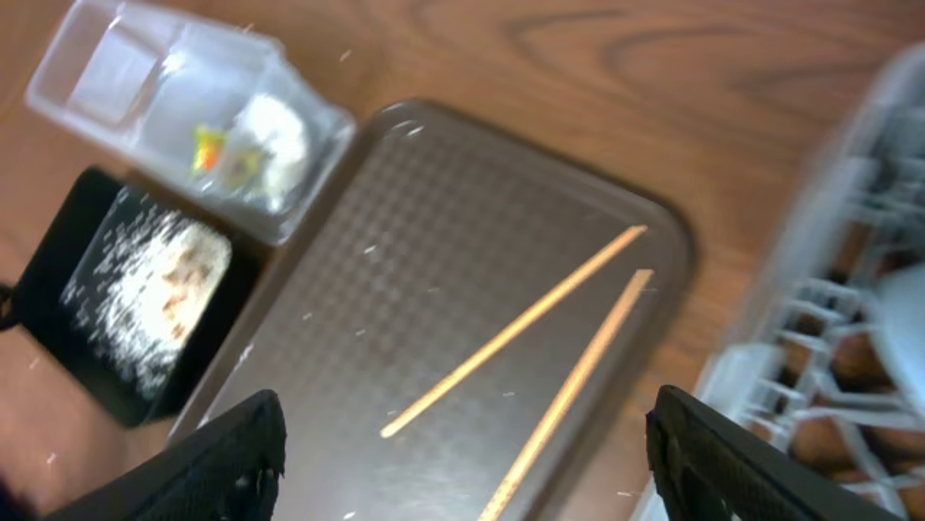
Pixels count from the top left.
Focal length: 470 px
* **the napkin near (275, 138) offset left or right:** left: 17.4 cm
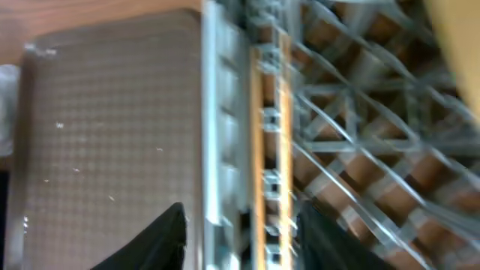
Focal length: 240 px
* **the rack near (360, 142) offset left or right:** right: 11.0 cm
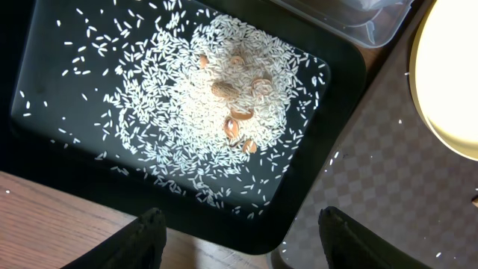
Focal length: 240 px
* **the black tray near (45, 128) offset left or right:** left: 17.3 cm
